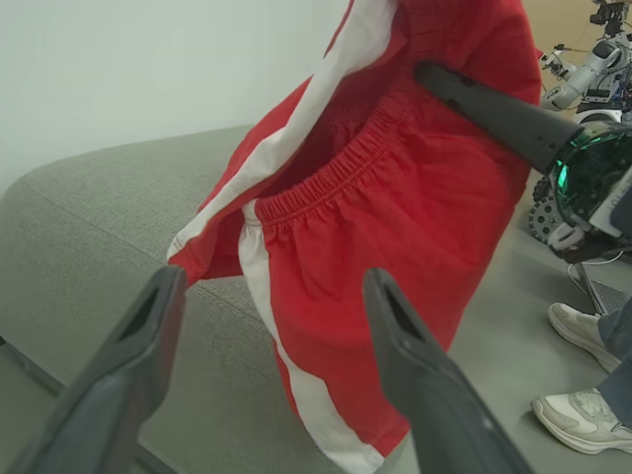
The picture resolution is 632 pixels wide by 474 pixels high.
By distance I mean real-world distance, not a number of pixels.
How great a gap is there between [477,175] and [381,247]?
2.38 inches

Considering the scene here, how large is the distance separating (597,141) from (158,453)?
496 mm

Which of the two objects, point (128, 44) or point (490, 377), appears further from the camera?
point (490, 377)

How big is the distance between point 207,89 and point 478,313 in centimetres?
90.9

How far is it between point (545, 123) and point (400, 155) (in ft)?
0.22

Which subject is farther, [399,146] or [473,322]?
[473,322]

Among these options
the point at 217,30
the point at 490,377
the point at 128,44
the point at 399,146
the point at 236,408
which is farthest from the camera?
the point at 490,377

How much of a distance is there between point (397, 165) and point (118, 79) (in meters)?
0.58

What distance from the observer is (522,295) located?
4.648 ft

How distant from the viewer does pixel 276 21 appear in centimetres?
97.7

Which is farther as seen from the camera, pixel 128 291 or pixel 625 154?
pixel 128 291

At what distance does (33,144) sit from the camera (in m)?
0.59

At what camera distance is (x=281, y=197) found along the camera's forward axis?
25.0cm

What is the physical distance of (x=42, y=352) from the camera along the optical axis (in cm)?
51.4

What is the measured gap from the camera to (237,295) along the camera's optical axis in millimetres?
423

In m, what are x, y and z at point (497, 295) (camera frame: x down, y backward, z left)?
(0.178, -1.375, -0.542)

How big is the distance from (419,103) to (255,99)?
2.773 feet

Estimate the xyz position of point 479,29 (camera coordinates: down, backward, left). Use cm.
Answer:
(-9.9, -22.6, -7.9)

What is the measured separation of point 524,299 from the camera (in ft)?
4.58

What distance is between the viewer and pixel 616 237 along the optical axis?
7.86 inches

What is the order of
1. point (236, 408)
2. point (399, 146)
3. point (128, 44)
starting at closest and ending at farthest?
point (399, 146) → point (236, 408) → point (128, 44)

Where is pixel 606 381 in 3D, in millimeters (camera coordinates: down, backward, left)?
(286, -901, -572)

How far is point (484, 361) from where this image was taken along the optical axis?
41.34 inches
